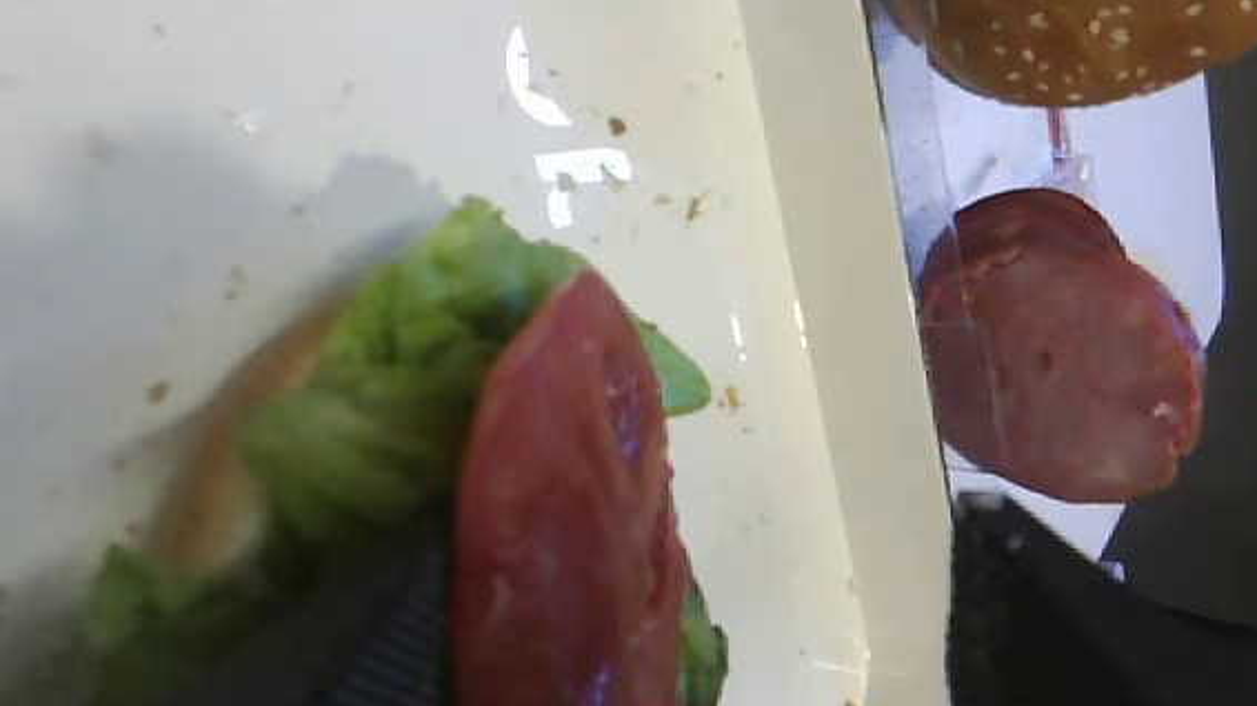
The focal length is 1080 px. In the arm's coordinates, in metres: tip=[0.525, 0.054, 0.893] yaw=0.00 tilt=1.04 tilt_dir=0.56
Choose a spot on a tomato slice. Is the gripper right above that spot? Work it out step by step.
Tomato slice: at (569, 638)
Going straight down, the gripper lands at: (633, 562)
Error right in the image ≈ -0.013 m
Error up in the image ≈ -0.006 m
Image right, in the arm's axes = (cos(yaw), sin(yaw)) = (cos(0.00), sin(0.00)) = (1.000, 0.000)
Image up, in the arm's axes = (-sin(yaw), cos(yaw)) = (0.000, 1.000)
Move = error right * image right + error up * image up = -0.013 * (1.000, 0.000) + (-0.006) * (0.000, 1.000) = (-0.013, -0.006) m
Goal = tip + move = (0.525, 0.054) + (-0.013, -0.006) = (0.512, 0.048) m
Distance to move = sqrt((-0.013)^2 + (-0.006)^2) = 0.014 m
Lined up (within 0.02 m)? 0.014 < 0.02, so yes
